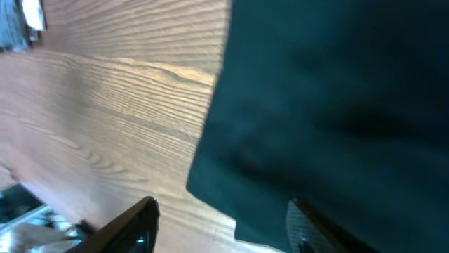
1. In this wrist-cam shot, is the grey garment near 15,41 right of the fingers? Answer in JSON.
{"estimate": false}
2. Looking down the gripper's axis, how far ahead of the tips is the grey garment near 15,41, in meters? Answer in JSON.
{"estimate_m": 0.290}
